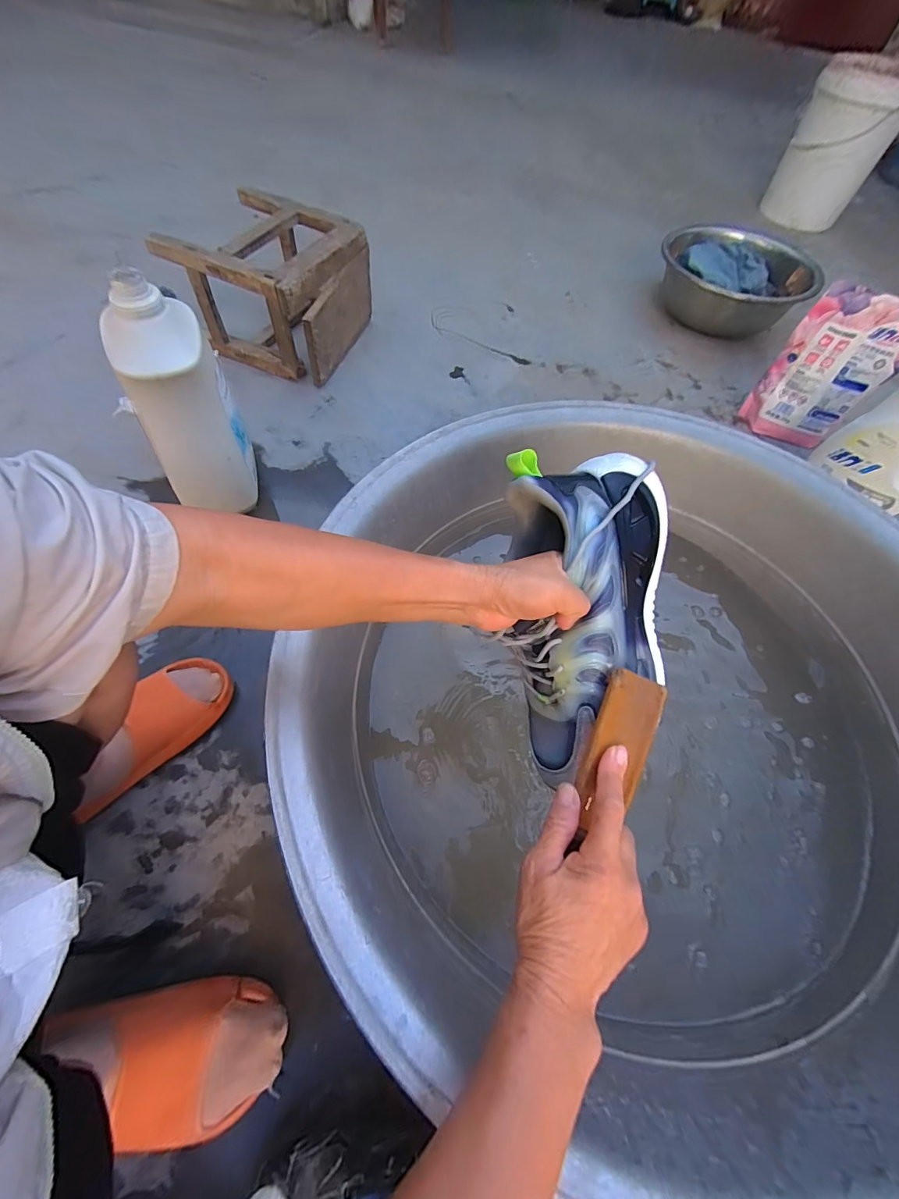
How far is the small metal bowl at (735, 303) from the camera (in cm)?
110.7
